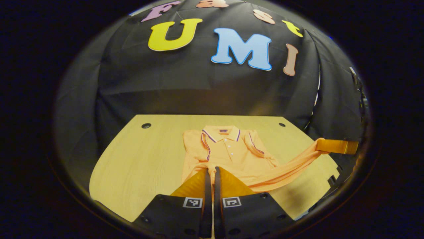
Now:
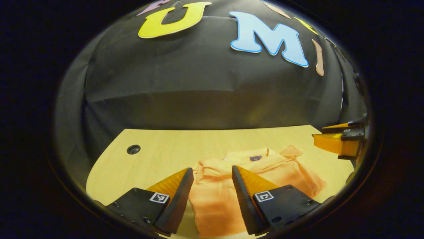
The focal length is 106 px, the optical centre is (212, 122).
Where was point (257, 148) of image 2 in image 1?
[226, 125]
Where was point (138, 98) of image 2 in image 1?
[150, 92]
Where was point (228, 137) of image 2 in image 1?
[207, 119]
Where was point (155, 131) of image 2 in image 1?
[160, 115]
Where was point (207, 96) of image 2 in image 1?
[194, 92]
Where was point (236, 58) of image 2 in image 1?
[213, 68]
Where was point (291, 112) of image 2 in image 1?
[257, 104]
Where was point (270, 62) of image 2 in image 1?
[238, 69]
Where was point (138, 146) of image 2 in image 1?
[149, 123]
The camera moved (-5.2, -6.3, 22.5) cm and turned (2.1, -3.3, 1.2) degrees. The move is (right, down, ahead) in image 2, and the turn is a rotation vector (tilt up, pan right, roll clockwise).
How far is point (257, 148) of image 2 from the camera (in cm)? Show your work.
In image 1: (226, 125)
Lens distortion: too large to triangulate
Depth: about 32.4 cm
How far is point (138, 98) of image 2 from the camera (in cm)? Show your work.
In image 1: (150, 92)
Lens distortion: too large to triangulate
Depth: about 33.5 cm
